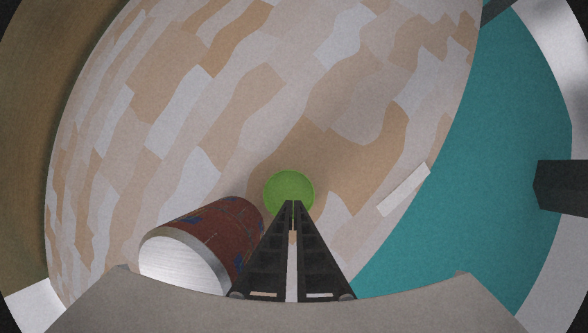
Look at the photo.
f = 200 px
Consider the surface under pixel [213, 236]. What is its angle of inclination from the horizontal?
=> 90 deg.
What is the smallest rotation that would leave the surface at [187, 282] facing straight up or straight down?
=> 0 deg.
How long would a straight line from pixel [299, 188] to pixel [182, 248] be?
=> 135 mm.
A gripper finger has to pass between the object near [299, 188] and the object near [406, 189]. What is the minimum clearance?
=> 70 mm.
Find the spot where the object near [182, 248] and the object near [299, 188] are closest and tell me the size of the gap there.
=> 10 mm.
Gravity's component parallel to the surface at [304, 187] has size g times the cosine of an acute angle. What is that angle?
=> 90 deg.
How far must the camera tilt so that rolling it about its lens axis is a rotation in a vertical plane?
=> 89 deg.
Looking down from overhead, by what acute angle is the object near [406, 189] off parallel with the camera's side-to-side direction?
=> 38 deg.
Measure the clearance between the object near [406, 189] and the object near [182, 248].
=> 122 mm.
